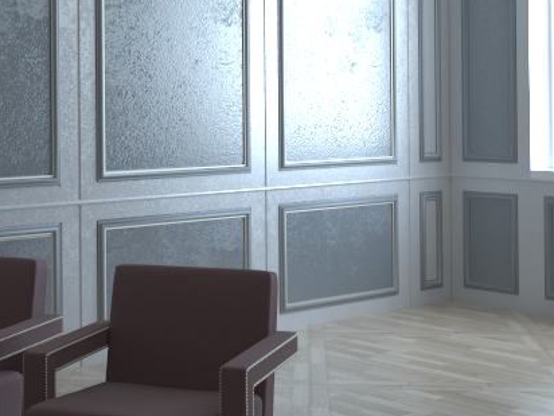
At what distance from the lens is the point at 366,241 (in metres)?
5.99

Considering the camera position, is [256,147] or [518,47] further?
[518,47]

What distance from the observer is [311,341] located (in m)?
5.39

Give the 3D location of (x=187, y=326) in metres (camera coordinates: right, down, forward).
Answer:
(-0.24, 0.31, 3.18)

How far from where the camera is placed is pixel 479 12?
620 centimetres

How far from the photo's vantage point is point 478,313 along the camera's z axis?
611cm

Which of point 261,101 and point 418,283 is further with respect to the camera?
point 418,283

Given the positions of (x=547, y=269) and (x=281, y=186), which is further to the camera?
(x=547, y=269)

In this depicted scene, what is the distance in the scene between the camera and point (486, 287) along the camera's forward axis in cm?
629

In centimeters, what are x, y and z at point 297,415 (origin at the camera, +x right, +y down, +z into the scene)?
(7, 70, 415)

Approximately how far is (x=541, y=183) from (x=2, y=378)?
138 inches

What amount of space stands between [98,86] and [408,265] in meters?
2.13

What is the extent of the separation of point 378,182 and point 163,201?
4.48 feet

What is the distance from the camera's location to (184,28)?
5110 millimetres

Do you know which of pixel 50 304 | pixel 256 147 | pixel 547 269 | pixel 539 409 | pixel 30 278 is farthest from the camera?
pixel 547 269

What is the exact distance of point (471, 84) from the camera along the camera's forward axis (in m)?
6.27

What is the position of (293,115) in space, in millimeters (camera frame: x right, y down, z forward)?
(78, -436, 5596)

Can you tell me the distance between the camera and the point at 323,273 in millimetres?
5797

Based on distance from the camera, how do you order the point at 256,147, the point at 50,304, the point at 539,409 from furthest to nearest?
the point at 256,147
the point at 50,304
the point at 539,409

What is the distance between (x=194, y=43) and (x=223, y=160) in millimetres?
543

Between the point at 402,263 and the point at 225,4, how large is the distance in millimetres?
1732

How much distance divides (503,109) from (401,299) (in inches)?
43.1

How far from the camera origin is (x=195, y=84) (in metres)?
5.17
